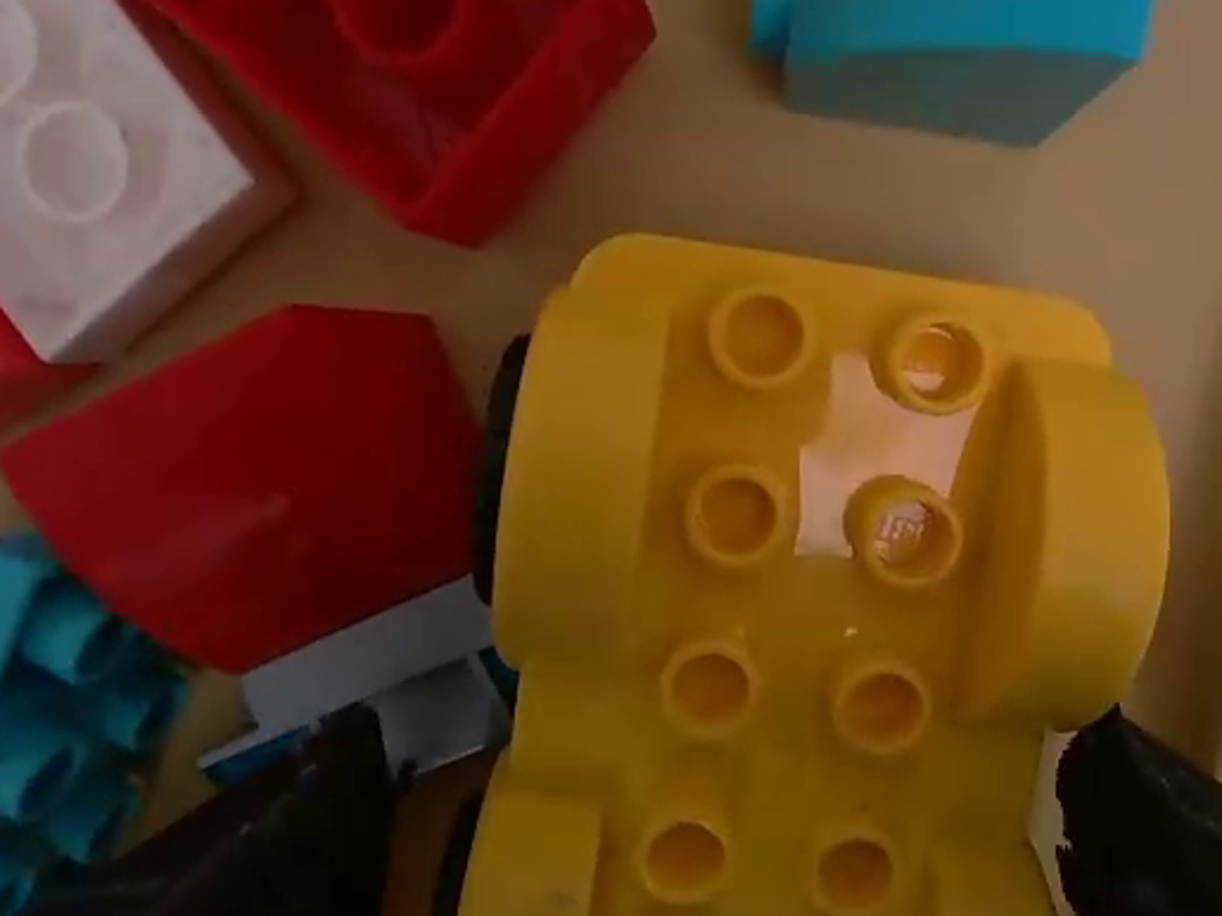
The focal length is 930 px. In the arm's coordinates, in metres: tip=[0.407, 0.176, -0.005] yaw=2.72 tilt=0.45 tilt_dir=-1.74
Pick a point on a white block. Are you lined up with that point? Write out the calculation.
White block: at (112, 155)
Going straight down, the gripper lands at: (720, 762)
Error right in the image ≈ -0.063 m
Error up in the image ≈ 0.063 m
Image right, in the arm's axes = (cos(yaw), sin(yaw)) = (cos(2.72), sin(2.72)) = (-0.912, 0.409)
Image up, in the arm's axes = (-sin(yaw), cos(yaw)) = (-0.409, -0.912)
Move = error right * image right + error up * image up = -0.063 * (-0.912, 0.409) + 0.063 * (-0.409, -0.912) = (0.032, -0.083) m
Target = tip + move = (0.407, 0.176) + (0.032, -0.083) = (0.439, 0.093) m
Distance to move = sqrt(0.032^2 + (-0.083)^2) = 0.089 m
Lined up (within 0.02 m)? 0.089 >= 0.02, so no
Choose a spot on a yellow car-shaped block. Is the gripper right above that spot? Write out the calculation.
Yellow car-shaped block: at (812, 584)
Going straight down, the gripper lands at: (720, 762)
Error right in the image ≈ 0.009 m
Error up in the image ≈ 0.022 m
Image right, in the arm's axes = (cos(yaw), sin(yaw)) = (cos(2.72), sin(2.72)) = (-0.912, 0.409)
Image up, in the arm's axes = (-sin(yaw), cos(yaw)) = (-0.409, -0.912)
Move = error right * image right + error up * image up = 0.009 * (-0.912, 0.409) + 0.022 * (-0.409, -0.912) = (-0.017, -0.016) m
Target = tip + move = (0.407, 0.176) + (-0.017, -0.016) = (0.390, 0.160) m
Distance to move = sqrt((-0.017)^2 + (-0.016)^2) = 0.023 m
Lined up (within 0.02 m)? 0.023 >= 0.02, so no
